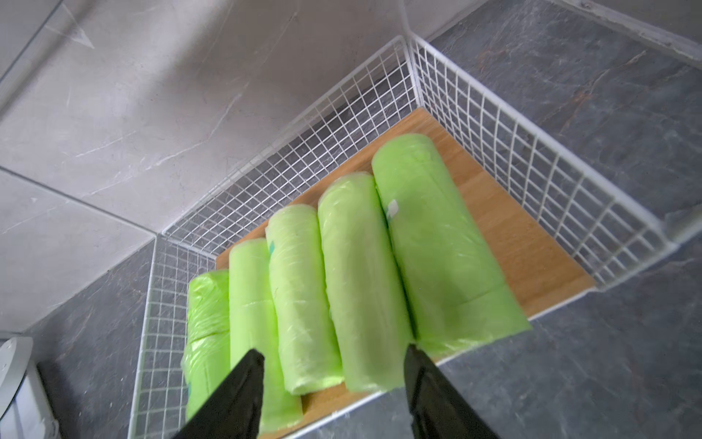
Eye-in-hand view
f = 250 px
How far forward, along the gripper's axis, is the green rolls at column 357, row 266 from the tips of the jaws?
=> 65 millimeters
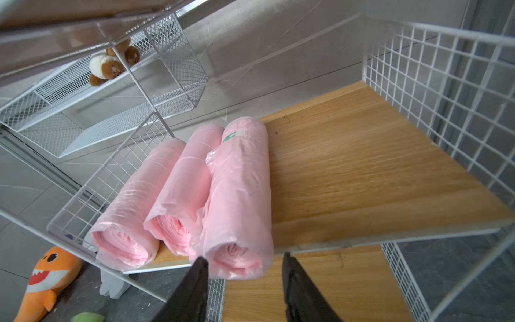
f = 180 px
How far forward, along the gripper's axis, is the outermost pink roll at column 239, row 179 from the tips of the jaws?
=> 46 millimeters
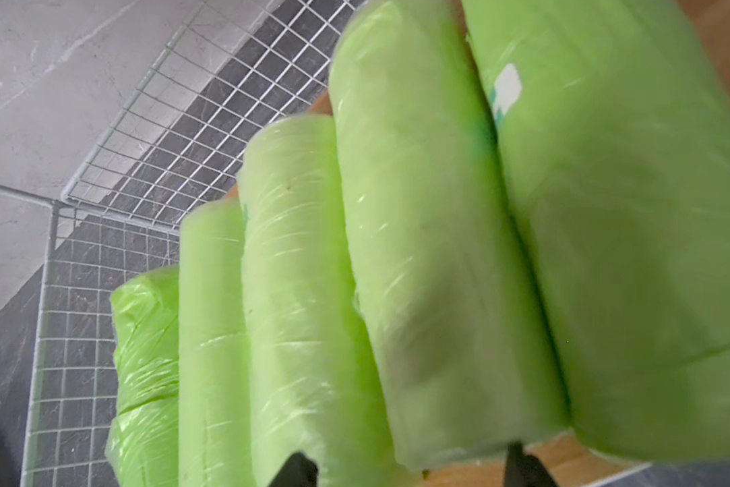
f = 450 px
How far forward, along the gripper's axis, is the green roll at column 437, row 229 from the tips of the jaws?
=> 34 millimeters
